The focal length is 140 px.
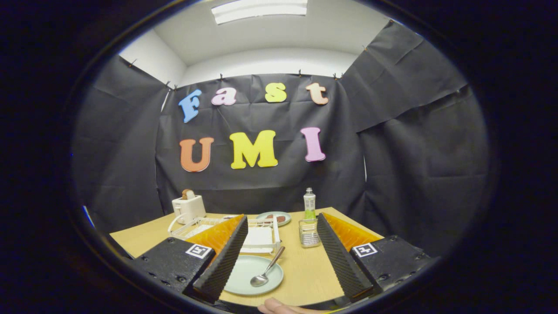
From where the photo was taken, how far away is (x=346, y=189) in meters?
0.996

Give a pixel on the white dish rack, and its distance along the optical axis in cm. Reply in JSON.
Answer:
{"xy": [257, 237], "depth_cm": 48.3}

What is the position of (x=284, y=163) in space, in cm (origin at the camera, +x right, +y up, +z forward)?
(1.3, -2.6, 100.7)

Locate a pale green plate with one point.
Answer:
(252,272)

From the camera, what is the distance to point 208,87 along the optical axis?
1.018 m

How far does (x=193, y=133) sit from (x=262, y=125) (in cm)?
58.2

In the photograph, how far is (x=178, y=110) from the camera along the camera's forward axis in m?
0.958

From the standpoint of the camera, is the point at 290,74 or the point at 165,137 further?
the point at 290,74

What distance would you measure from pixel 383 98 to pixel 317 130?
0.611 meters

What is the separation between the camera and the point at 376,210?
2.675 ft

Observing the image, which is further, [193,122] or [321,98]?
[321,98]

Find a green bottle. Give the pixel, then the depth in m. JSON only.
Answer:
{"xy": [309, 203], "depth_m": 0.644}

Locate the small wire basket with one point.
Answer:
(309,233)

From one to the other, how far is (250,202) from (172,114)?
3.841ft

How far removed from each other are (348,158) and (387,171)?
34.5 centimetres

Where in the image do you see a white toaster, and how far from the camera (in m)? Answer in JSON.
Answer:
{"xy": [188, 207], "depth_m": 0.571}

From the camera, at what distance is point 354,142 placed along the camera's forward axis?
1049 millimetres

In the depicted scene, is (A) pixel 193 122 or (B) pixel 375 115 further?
(A) pixel 193 122

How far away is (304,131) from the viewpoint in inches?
41.46

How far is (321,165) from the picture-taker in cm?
102.6

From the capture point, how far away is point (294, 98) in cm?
110.5

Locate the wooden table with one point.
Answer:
[305,270]

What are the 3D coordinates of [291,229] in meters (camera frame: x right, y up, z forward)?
(0.041, -0.367, 0.582)
